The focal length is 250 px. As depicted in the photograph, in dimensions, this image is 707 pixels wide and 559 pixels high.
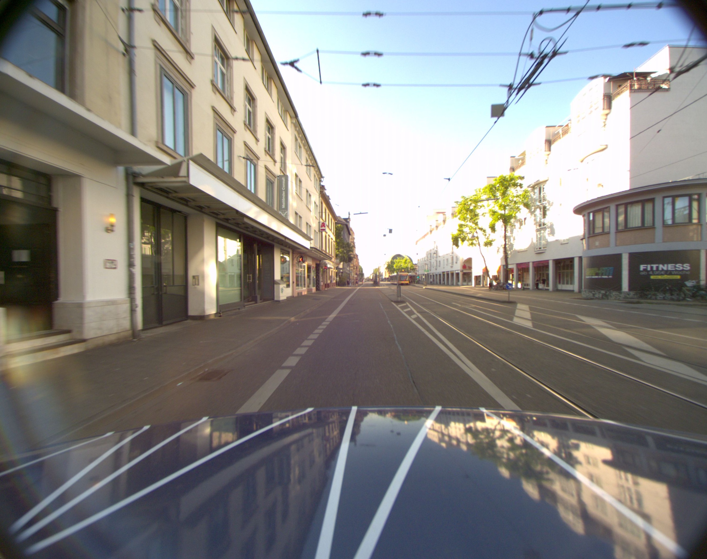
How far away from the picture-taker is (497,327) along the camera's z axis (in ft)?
38.8

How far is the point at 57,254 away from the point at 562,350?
42.8ft

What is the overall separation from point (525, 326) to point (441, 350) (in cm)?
746

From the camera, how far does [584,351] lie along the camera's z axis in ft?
25.2

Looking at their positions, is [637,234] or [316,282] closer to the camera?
[637,234]

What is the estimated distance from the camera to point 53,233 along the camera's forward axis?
478 centimetres

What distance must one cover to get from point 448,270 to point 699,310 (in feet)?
166

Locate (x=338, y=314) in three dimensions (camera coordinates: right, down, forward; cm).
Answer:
(-79, 155, 1188)

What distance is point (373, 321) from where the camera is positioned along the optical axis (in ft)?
44.0

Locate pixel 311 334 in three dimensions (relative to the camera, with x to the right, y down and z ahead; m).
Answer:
(-1.39, 1.65, 7.87)

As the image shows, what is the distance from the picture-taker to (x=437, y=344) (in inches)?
335

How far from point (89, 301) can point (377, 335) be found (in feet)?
26.7

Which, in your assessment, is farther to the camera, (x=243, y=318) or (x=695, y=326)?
(x=695, y=326)

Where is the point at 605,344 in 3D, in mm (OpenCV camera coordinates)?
(9013, 2227, 8927)

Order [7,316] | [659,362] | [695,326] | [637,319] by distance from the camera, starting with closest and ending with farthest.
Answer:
[7,316] < [659,362] < [695,326] < [637,319]

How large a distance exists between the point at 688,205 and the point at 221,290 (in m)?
23.7

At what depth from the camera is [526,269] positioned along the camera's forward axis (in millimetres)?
31579

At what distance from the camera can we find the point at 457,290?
6360cm

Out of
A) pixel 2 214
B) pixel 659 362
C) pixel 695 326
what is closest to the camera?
pixel 2 214

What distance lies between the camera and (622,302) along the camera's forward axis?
50.0 feet

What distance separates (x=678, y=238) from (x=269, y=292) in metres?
23.6

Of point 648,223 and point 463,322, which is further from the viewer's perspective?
point 648,223

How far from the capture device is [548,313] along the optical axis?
61.4 feet
